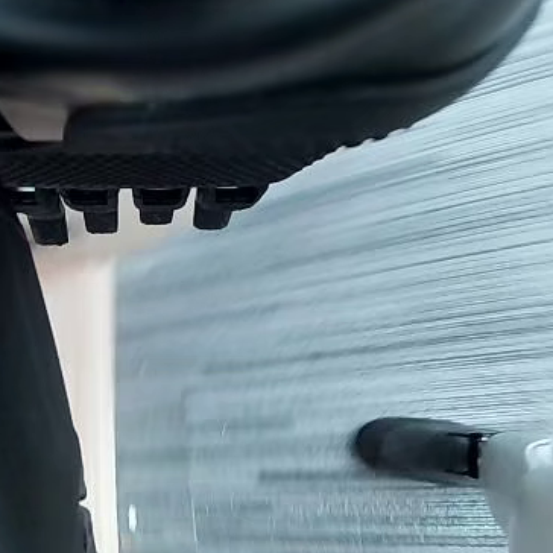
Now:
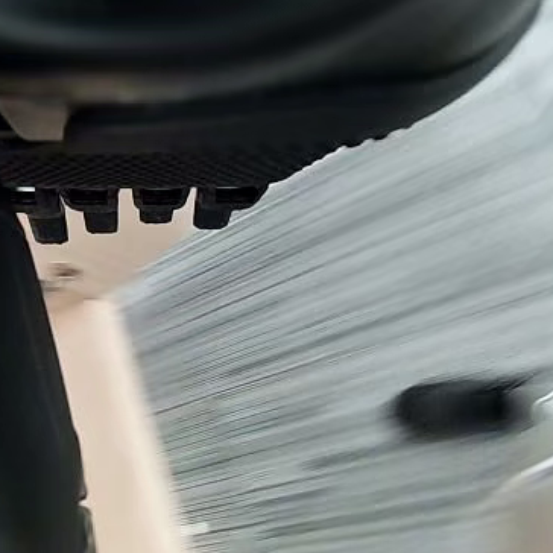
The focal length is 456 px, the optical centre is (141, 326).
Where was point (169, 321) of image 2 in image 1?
[156, 307]
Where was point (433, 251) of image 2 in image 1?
[431, 292]
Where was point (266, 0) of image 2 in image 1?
on the gripper
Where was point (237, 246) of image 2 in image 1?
[240, 247]
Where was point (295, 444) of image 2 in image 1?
[255, 453]
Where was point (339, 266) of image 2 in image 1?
[336, 288]
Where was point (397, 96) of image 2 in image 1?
on the gripper
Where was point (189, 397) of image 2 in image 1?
[160, 386]
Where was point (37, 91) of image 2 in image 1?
on the gripper
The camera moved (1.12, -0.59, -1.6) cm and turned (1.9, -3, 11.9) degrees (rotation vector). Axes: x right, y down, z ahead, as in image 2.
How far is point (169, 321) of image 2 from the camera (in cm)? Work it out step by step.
Match in image 1: (156, 307)
Lens distortion: small
With the camera's turn undone = (156, 307) rotated by (-1.9, 3, -11.9) degrees = (177, 317)
Disparity in x = 177 − 169 = 8 px, too small to triangulate
Estimated depth ≈ 71.8 cm
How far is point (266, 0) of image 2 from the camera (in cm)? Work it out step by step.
Match in image 1: it moves with the camera, so can't triangulate
Estimated depth ≈ 4.3 cm
